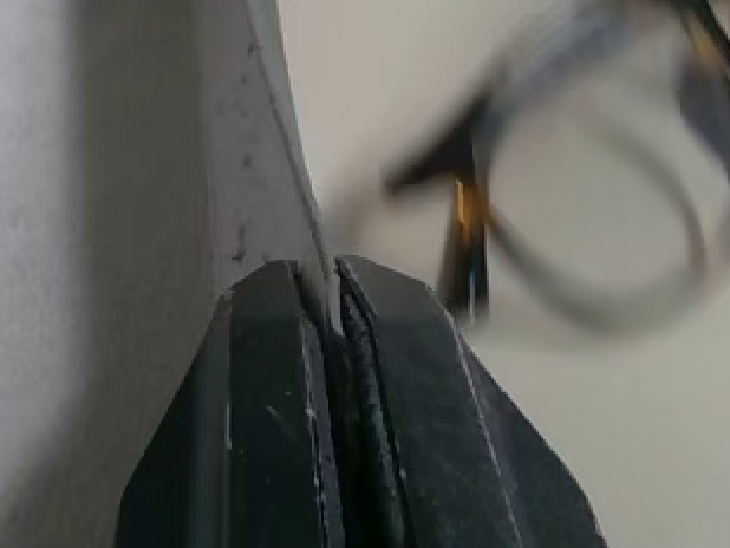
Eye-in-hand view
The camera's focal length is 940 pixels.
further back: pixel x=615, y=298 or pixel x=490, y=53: pixel x=490, y=53
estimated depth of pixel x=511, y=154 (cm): 15.9
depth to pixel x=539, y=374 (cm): 13.7
